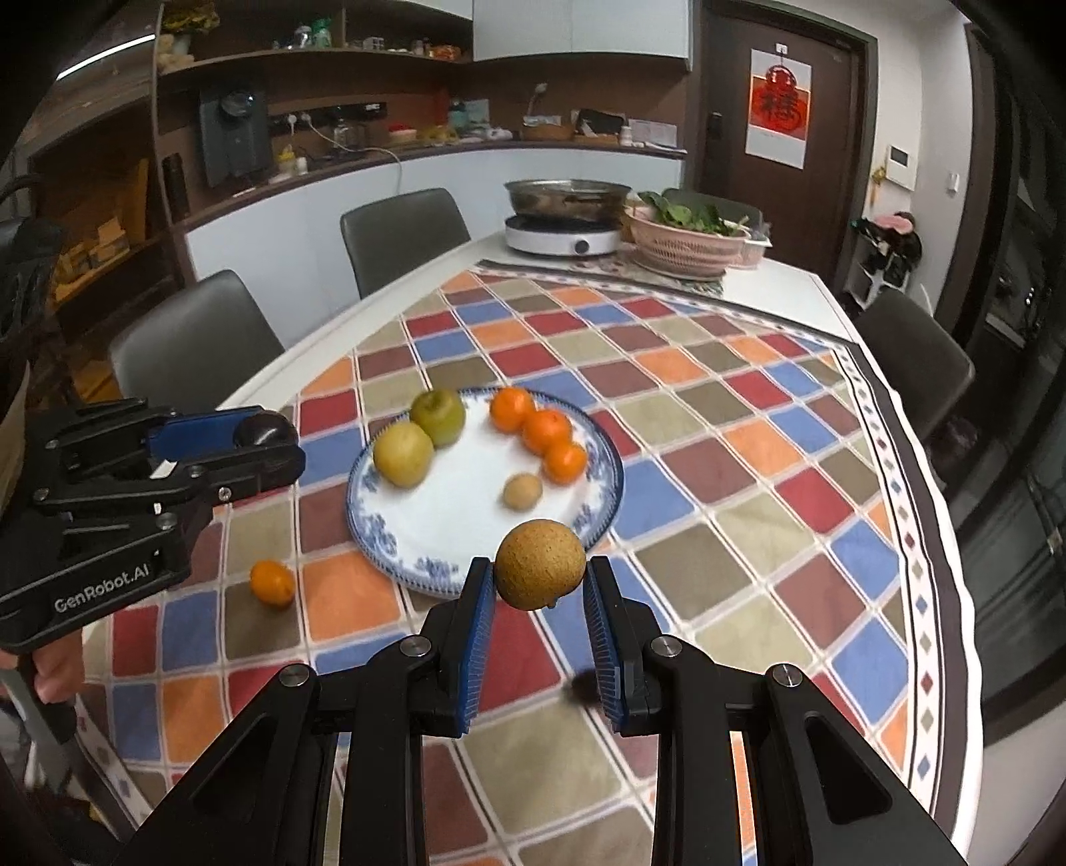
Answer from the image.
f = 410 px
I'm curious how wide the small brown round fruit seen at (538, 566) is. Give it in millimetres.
Looks like 28 millimetres.
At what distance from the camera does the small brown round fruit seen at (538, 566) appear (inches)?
I'd say 4.3 inches.
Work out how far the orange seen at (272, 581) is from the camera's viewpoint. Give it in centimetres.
Looks like 22.6 centimetres.
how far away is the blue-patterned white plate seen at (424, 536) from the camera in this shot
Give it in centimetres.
It's about 28.4 centimetres away.
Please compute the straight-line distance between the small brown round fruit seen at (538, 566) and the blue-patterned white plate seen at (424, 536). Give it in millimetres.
Roughly 196 millimetres in a straight line.
